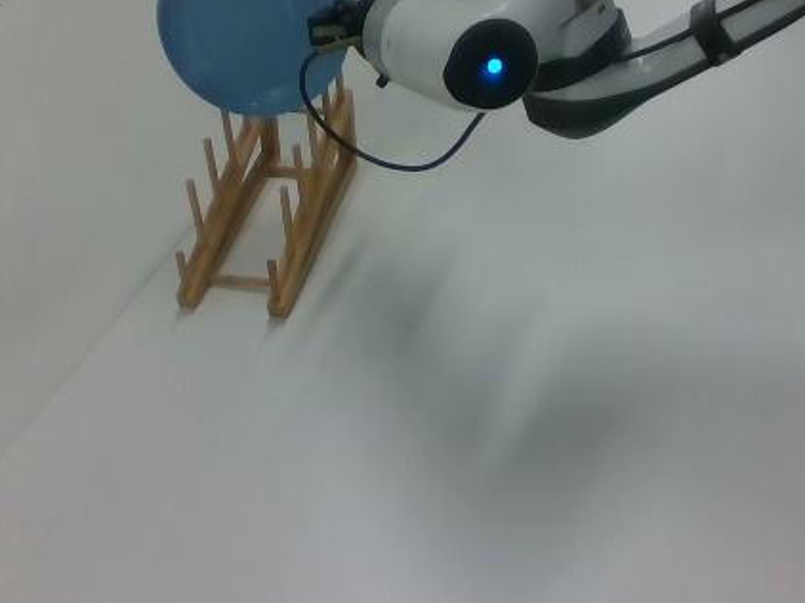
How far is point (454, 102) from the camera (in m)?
0.88
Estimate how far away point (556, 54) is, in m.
0.92
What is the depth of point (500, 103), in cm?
87.5
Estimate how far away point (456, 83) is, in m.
0.86
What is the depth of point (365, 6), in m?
1.03
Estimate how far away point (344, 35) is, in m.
1.07
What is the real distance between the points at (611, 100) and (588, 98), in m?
0.02
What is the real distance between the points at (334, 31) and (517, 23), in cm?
26.7
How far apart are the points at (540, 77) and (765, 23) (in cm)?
17.4
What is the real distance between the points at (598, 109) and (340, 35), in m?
0.27
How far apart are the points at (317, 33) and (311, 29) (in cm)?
0.6
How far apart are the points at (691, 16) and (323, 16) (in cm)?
33.9
